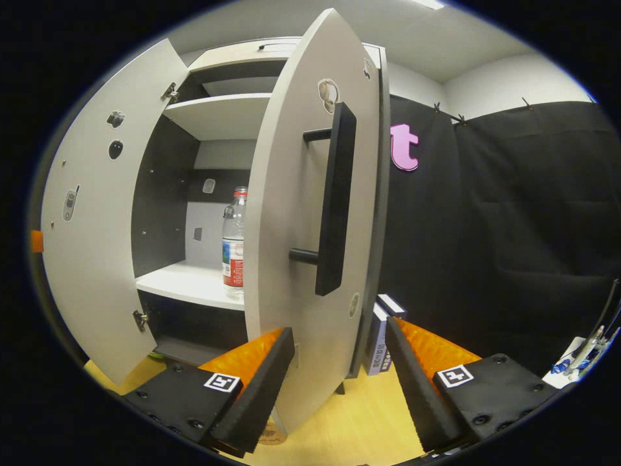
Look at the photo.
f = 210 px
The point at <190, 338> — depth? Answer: The camera is 0.409 metres from the point at <190, 338>.
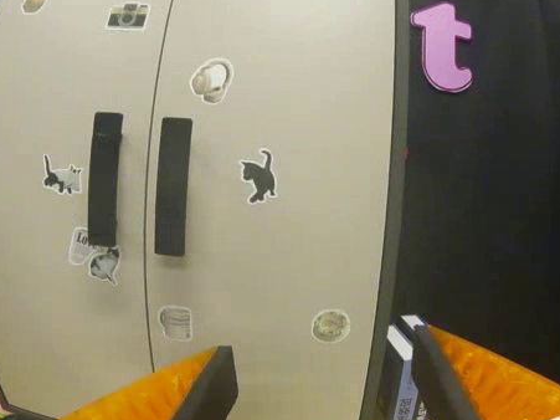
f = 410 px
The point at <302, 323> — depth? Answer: The camera is 0.452 metres from the point at <302, 323>.
